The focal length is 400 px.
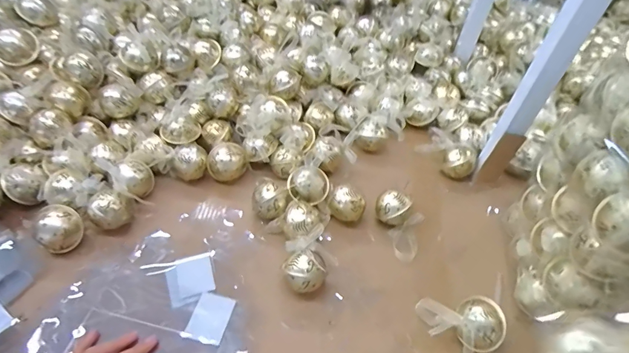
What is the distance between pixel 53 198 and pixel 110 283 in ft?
0.504

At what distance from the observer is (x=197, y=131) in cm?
64.7

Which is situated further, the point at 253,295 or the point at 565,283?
the point at 253,295

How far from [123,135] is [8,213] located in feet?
0.643

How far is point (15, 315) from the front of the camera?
0.478 metres

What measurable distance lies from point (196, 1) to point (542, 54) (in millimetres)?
606

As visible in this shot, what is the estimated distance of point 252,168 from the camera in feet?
2.150

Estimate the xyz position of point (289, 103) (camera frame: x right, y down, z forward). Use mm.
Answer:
(-46, -134, 721)

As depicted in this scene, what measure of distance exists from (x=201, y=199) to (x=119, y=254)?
139 millimetres

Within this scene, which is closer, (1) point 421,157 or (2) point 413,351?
(2) point 413,351

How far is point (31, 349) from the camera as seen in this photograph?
0.444 metres

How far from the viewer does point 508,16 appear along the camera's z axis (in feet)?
3.075

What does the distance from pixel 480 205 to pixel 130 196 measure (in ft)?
1.775

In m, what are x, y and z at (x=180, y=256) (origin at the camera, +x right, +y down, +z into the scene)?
(-0.188, 0.113, 0.556)

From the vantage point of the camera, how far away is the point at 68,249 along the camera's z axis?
1.738 feet

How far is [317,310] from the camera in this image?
505mm

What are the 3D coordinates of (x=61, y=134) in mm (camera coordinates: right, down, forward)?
(-379, -63, 593)

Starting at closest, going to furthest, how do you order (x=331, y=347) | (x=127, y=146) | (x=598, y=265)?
(x=598, y=265) → (x=331, y=347) → (x=127, y=146)

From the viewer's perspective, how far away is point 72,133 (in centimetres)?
60.8

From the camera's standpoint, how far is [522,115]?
1.804 ft

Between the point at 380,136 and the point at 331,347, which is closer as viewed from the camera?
the point at 331,347

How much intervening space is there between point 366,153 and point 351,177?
58mm

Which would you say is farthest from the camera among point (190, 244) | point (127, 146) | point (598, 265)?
point (127, 146)
